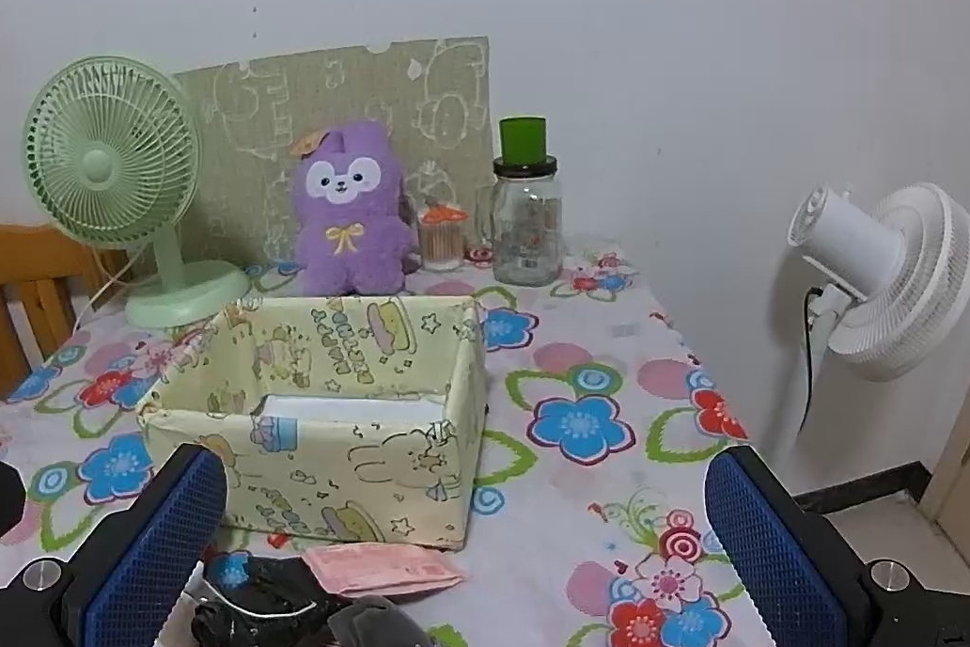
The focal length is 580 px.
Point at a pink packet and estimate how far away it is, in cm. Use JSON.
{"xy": [362, 568], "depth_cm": 26.6}
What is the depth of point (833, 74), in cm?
70.4
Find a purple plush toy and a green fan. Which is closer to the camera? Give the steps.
Purple plush toy: at (356, 241), depth ≈ 64.5 cm
Green fan: at (111, 131), depth ≈ 49.3 cm
Depths: 49.3 < 64.5
Answer: green fan
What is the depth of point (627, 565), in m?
0.299
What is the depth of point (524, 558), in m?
0.312
